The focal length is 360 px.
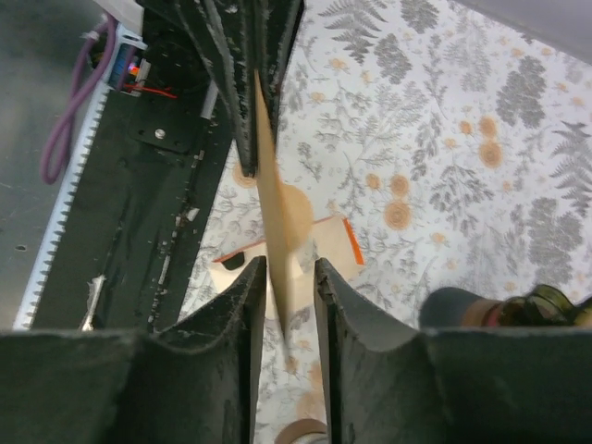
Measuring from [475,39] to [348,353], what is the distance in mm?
619

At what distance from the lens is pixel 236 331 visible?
0.084 metres

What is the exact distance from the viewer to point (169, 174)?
416mm

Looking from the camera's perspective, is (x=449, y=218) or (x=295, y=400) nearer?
(x=295, y=400)

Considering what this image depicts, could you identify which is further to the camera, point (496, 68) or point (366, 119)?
point (496, 68)

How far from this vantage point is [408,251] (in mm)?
479

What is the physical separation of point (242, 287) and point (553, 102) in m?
0.660

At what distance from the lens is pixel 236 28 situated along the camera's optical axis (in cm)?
10.6

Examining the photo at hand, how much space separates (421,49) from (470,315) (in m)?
0.374

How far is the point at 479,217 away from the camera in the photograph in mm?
511

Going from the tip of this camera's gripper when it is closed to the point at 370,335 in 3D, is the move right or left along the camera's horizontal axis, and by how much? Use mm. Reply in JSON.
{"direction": "right", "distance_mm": 18}

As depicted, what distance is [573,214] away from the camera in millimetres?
552

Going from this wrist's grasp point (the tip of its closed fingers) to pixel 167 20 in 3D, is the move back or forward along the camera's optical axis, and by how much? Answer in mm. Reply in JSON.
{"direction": "forward", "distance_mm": 146}

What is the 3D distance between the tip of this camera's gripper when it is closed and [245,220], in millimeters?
290

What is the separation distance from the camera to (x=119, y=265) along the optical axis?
393 millimetres

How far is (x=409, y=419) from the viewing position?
0.048 meters

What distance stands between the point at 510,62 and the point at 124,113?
0.561 m

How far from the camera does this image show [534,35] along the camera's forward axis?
577 mm

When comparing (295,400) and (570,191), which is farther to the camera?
(570,191)

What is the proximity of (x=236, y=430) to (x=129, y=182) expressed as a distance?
374mm

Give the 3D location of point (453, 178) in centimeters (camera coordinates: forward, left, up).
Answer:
(50.8, -22.4, 6.2)

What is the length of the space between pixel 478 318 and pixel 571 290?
0.874 ft

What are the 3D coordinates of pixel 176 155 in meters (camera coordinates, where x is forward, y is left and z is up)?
(0.420, 0.137, 0.078)

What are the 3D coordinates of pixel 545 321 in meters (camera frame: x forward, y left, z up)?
(0.302, -0.212, -0.083)

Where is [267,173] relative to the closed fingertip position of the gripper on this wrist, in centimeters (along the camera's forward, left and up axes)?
(-2.0, 0.7, 3.5)

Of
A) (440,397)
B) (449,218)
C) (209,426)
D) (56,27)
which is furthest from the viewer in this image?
(449,218)

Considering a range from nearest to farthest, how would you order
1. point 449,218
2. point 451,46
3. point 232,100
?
point 232,100 < point 449,218 < point 451,46
